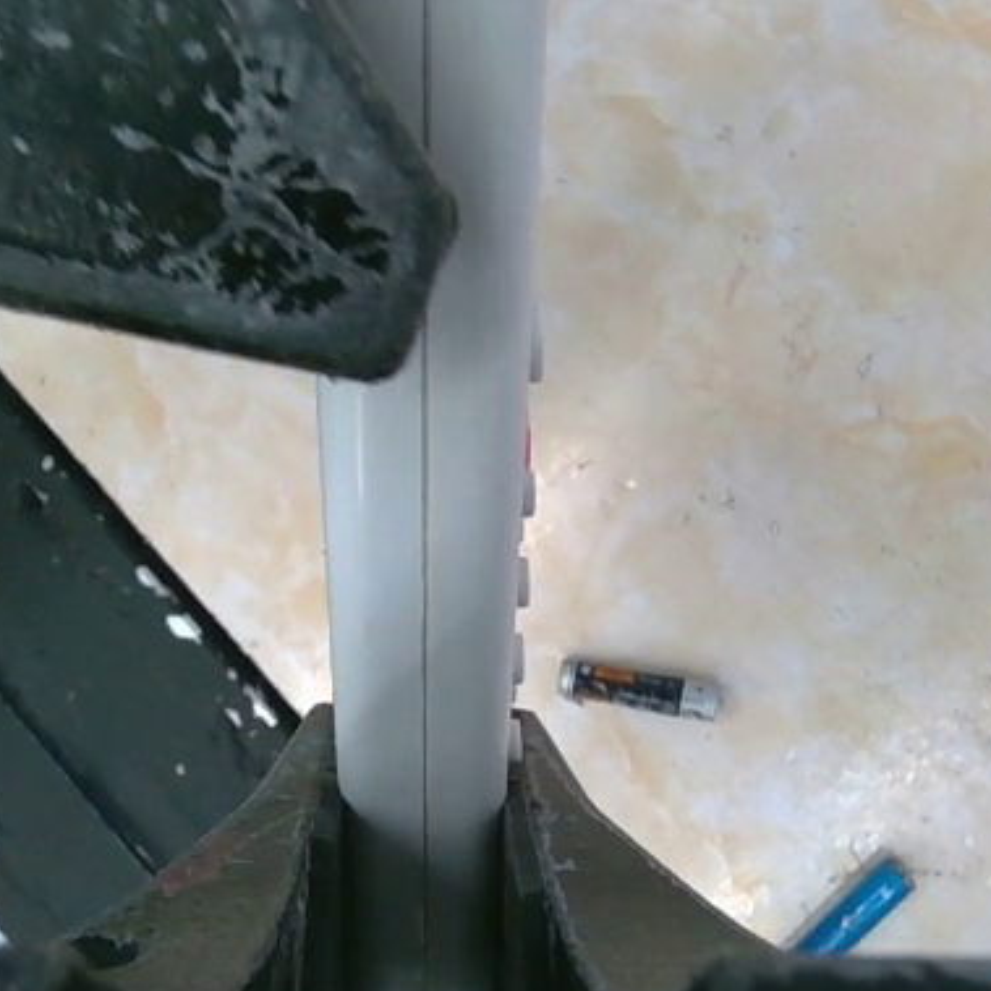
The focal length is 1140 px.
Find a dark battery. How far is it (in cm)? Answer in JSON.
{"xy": [589, 681], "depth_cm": 30.0}
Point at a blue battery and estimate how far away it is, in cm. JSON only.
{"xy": [866, 900], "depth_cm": 29.1}
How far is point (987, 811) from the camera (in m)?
0.29
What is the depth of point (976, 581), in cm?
28.5
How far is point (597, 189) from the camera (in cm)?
29.4
